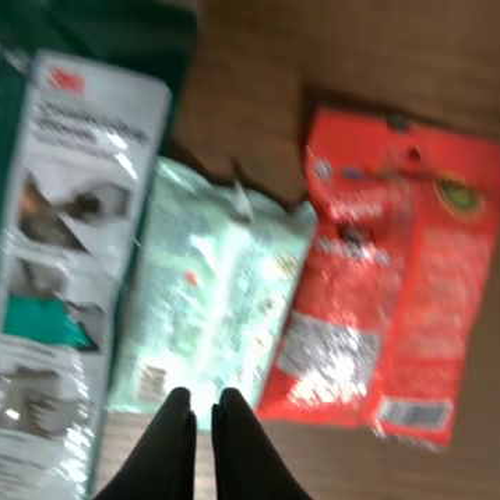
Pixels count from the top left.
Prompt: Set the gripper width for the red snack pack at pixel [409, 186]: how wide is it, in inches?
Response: 3.5 in.

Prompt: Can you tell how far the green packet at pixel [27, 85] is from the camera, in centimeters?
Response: 20.4 cm.

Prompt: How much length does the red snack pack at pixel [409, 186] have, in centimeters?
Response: 15.4 cm.

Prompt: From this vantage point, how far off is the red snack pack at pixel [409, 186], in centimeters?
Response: 21.4 cm.

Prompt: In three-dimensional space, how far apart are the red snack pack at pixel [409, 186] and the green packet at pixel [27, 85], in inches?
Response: 7.2 in.

